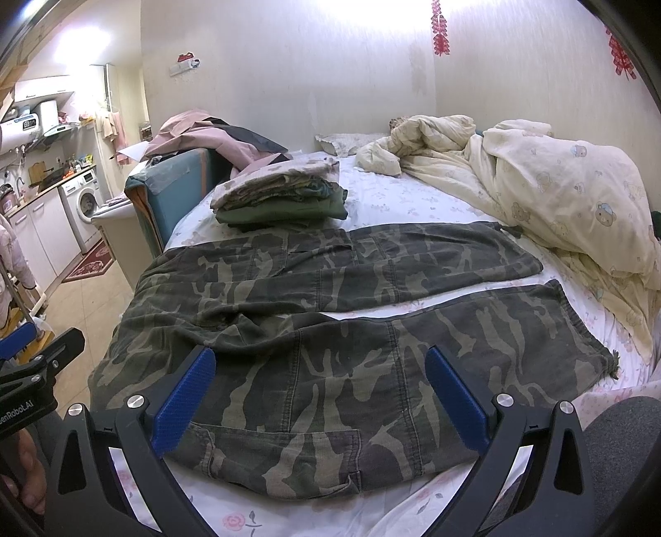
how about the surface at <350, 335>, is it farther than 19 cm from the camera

yep

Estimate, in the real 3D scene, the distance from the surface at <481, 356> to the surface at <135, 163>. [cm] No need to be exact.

389 cm

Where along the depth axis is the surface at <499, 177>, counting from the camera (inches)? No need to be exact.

22 in

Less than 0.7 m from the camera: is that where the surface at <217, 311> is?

yep

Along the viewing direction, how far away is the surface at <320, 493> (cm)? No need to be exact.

15 cm

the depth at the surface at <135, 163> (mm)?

2529 mm

